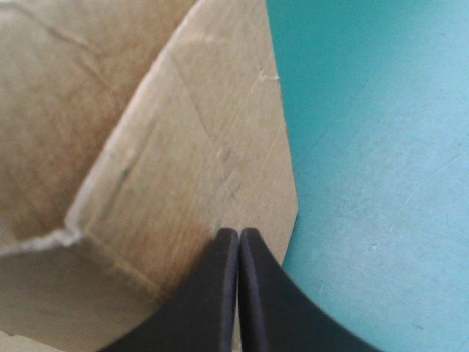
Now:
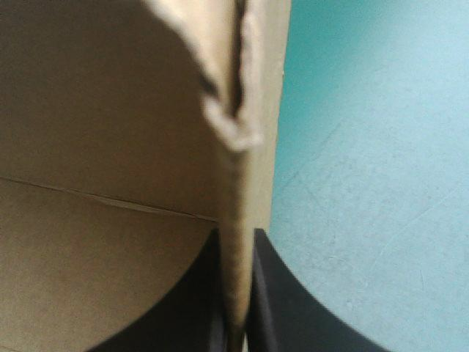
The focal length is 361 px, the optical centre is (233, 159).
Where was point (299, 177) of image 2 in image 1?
[327, 135]
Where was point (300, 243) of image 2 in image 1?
[328, 196]
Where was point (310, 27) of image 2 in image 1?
out of view
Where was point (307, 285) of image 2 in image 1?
[334, 232]
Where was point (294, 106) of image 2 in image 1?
[322, 67]
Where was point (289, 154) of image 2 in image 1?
[318, 114]
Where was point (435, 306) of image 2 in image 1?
[460, 247]
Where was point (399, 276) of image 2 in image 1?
[424, 220]
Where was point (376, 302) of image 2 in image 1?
[400, 245]
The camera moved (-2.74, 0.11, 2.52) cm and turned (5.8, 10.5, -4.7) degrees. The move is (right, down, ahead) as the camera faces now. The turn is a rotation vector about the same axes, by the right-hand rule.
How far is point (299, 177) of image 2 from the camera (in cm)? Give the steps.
Same point in image 1: (327, 135)
Lens distortion: small
Corrected for the turn = (327, 135) rotated by (-5.8, -10.5, 4.7) degrees = (259, 177)
Disparity in x = 259 - 299 = -40 px
Pixels from centre = 259 - 233 = 26 px
Depth = (focal length * move right - pixels from centre * move ahead) / disparity = (361 * (-2.74) - 26 * 2.52) / (-40) = (-989.14 - 65.52) / (-40) = -1054.66 / (-40) = 26.4 cm
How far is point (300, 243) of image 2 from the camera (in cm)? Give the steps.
Same point in image 1: (328, 196)
Lens distortion: small
Corrected for the turn = (328, 196) rotated by (-5.8, -10.5, 4.7) degrees = (256, 237)
Disparity in x = 256 - 300 = -44 px
Pixels from centre = 256 - 233 = 23 px
Depth = (focal length * move right - pixels from centre * move ahead) / disparity = (361 * (-2.74) - 23 * 2.52) / (-44) = (-989.14 - 57.96) / (-44) = -1047.1 / (-44) = 23.8 cm
